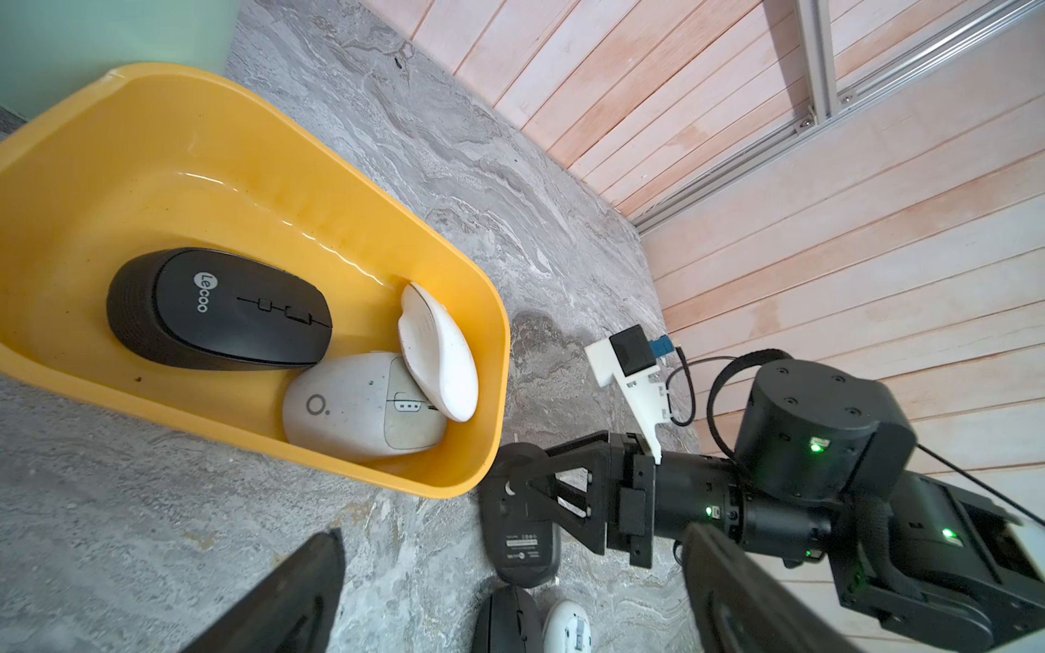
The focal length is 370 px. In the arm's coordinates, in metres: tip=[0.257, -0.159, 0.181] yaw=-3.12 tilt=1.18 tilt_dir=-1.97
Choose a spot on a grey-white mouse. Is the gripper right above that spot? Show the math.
Grey-white mouse: at (350, 407)
Going straight down, the gripper lands at: (293, 555)
Error right in the picture ≈ -0.001 m
Error up in the picture ≈ 0.069 m
Picture right, in the arm's axes = (cos(yaw), sin(yaw)) = (cos(-3.12), sin(-3.12)) = (-1.000, -0.022)
Picture up, in the arm's axes = (-sin(yaw), cos(yaw)) = (0.022, -1.000)
Move = error right × picture right + error up × picture up = -0.001 × (-1.000, -0.022) + 0.069 × (0.022, -1.000) = (0.003, -0.069) m
Target = tip + move = (0.257, -0.159) + (0.003, -0.069) = (0.260, -0.228) m
Length of the move = √(0.003² + (-0.069)²) = 0.069 m
Lined up (within 0.02 m)? 0.069 ≥ 0.02, so no
